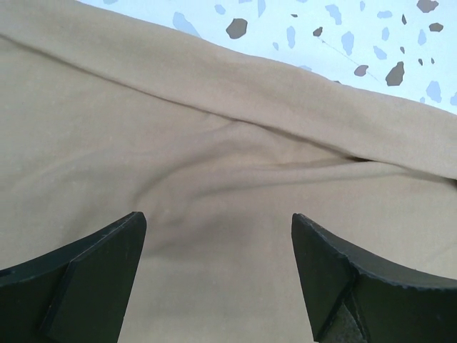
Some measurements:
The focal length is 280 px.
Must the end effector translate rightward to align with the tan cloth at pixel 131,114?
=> No
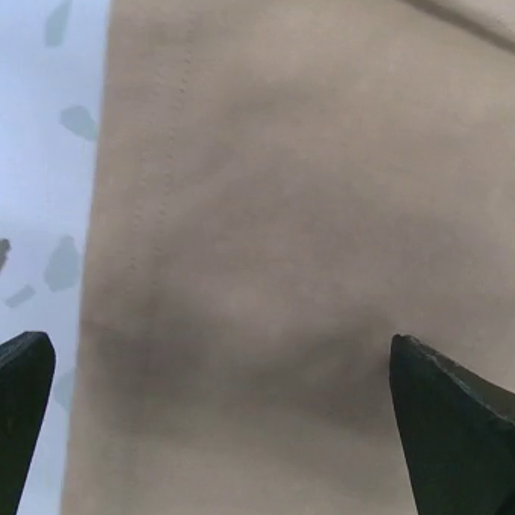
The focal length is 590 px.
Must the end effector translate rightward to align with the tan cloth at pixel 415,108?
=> Yes
